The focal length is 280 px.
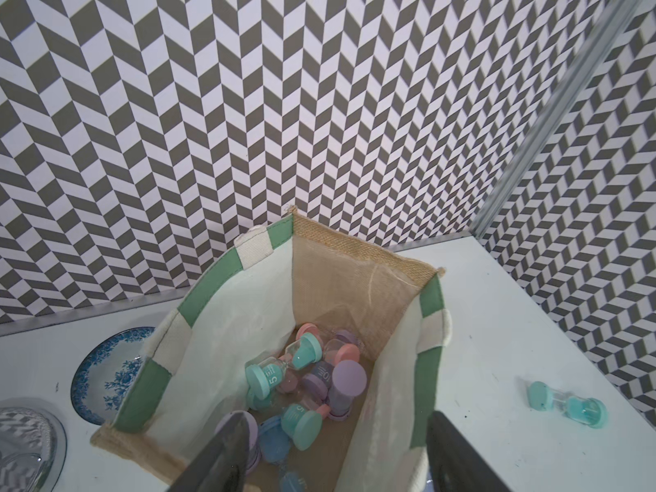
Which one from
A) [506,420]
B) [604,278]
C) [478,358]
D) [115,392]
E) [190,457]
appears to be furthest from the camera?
[604,278]

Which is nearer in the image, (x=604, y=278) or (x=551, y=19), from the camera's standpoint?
(x=551, y=19)

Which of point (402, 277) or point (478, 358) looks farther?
point (478, 358)

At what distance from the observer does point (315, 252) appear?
336 mm

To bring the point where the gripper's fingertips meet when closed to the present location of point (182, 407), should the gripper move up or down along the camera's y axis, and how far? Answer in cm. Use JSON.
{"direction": "down", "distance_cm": 8.2}

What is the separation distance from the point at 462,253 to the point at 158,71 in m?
0.689

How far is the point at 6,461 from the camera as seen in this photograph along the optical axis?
0.933 ft

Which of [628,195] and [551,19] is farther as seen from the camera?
[628,195]

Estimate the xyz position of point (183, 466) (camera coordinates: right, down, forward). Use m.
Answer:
(-0.098, 0.139, 0.175)

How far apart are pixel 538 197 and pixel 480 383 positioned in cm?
44.3

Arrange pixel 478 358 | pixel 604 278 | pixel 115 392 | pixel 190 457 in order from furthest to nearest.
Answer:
1. pixel 604 278
2. pixel 478 358
3. pixel 115 392
4. pixel 190 457

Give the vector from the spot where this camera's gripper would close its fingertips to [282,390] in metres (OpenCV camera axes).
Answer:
(-0.059, 0.133, 0.276)

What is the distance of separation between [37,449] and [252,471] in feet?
0.830

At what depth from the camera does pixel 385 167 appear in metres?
0.532

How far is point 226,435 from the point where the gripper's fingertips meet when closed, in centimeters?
3.1

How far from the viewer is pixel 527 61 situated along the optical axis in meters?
0.500

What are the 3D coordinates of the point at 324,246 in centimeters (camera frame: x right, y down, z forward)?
(-0.4, 0.2, 32.5)

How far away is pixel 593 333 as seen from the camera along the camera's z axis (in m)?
0.626

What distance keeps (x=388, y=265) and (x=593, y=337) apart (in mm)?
634

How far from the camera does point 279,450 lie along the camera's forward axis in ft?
1.082

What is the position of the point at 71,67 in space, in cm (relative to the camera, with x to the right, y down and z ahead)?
(-26.2, -17.0, 27.8)

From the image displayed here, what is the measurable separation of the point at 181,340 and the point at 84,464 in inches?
10.20

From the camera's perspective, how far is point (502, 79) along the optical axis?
50.5 centimetres

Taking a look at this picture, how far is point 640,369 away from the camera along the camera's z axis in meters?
0.567

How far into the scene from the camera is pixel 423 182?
59.8 centimetres

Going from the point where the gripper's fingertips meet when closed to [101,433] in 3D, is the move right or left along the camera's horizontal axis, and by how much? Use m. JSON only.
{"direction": "left", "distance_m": 0.132}

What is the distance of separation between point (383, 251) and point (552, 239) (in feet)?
1.912
